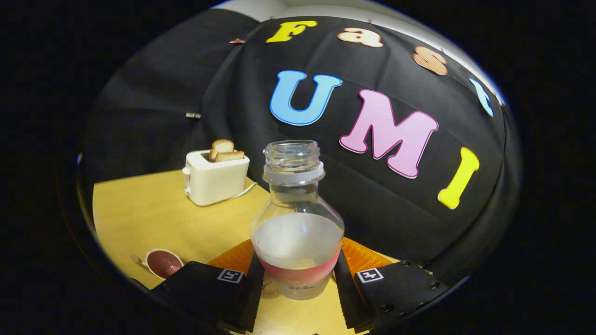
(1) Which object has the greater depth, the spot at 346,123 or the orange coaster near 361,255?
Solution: the spot at 346,123
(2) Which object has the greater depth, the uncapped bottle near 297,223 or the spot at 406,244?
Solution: the spot at 406,244
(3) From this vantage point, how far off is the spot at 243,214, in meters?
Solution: about 0.453 meters
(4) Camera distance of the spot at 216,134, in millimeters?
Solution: about 824 millimeters
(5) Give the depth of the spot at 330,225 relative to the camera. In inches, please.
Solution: about 3.4 inches
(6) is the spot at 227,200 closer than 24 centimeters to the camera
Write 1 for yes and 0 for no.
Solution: 0
